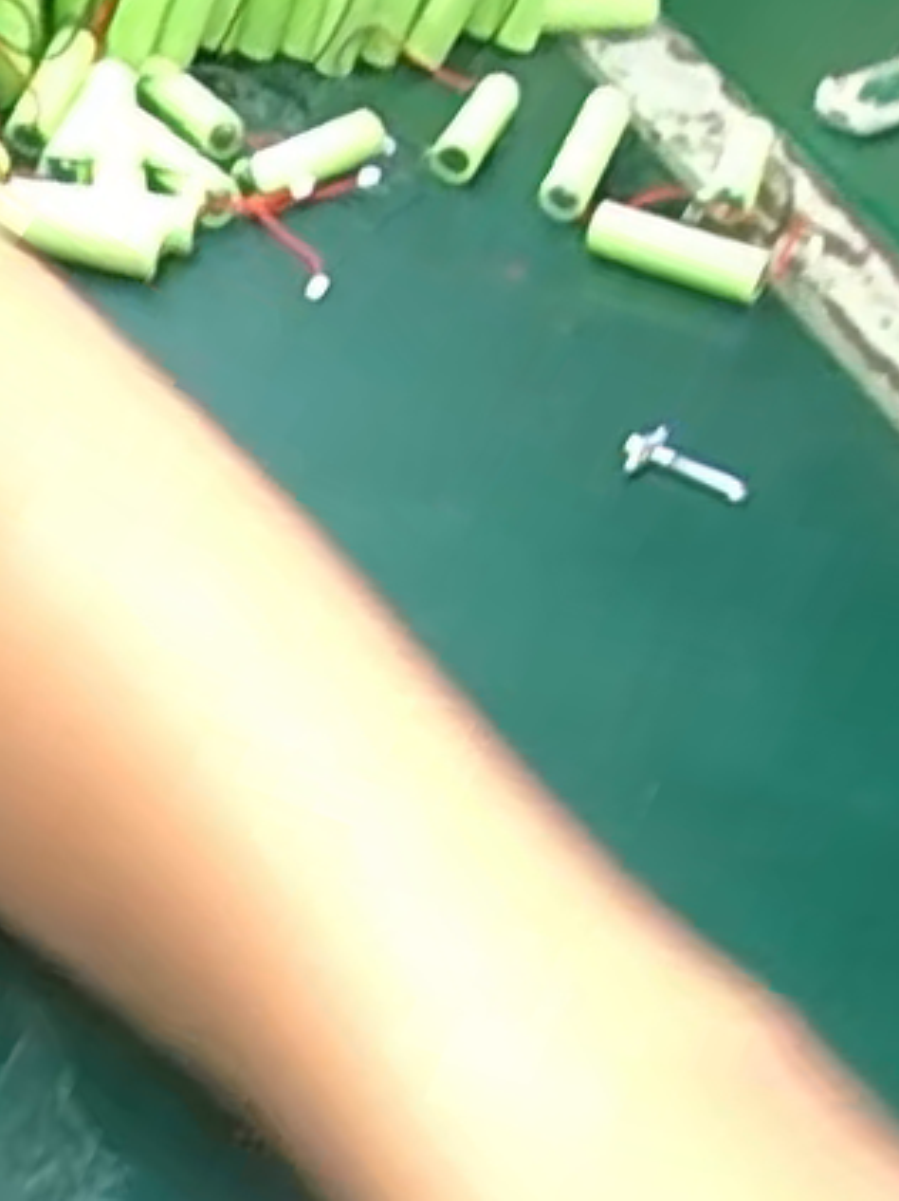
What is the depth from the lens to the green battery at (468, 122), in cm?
53.8
